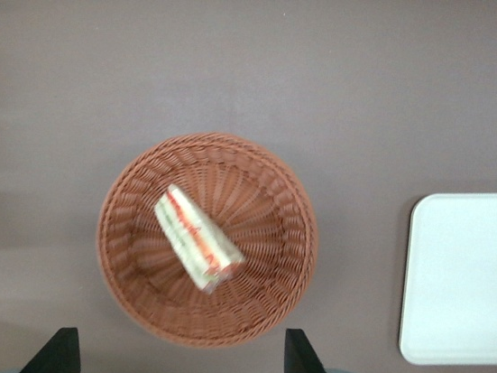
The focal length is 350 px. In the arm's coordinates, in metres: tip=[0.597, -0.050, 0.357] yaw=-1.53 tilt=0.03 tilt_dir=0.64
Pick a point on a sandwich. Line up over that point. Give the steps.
Sandwich: at (195, 239)
Where the gripper would land: (203, 235)
Error right in the picture ≈ -0.009 m
Error up in the picture ≈ -0.005 m
Picture right, in the arm's axes = (cos(yaw), sin(yaw)) = (cos(-1.53), sin(-1.53)) = (0.041, -0.999)
Picture up, in the arm's axes = (-sin(yaw), cos(yaw)) = (0.999, 0.041)
Move = error right * picture right + error up * picture up = -0.009 * (0.041, -0.999) + (-0.005) * (0.999, 0.041) = (-0.005, 0.009) m
Goal = tip + move = (0.597, -0.050) + (-0.005, 0.009) = (0.592, -0.041) m
Length of the move = sqrt((-0.005)^2 + 0.009^2) = 0.010 m
Lined up before moving (within 0.02 m)? 0.010 < 0.02, so yes
